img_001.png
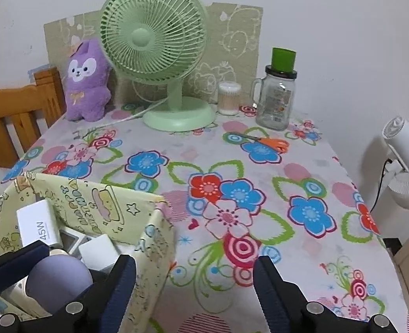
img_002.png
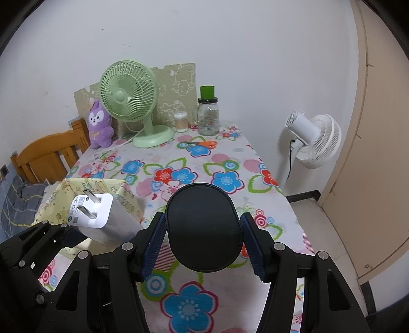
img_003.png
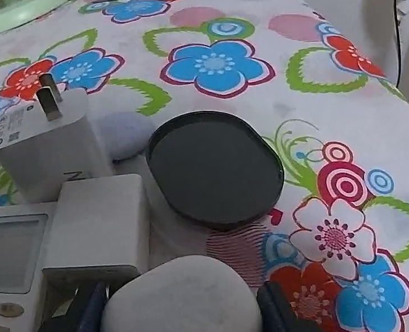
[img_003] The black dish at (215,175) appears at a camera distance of 156 millimetres.
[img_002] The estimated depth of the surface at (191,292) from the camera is 192 millimetres.
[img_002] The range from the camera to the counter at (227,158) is 462 millimetres.
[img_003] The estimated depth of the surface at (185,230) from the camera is 156 millimetres.
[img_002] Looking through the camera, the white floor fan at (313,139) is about 574 millimetres away.
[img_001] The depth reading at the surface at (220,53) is 587 millimetres.
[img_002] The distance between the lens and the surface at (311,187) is 1121 millimetres.
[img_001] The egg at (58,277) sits 110 millimetres from the camera.
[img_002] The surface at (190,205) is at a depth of 125 millimetres.
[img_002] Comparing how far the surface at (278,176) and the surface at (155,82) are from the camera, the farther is the surface at (278,176).
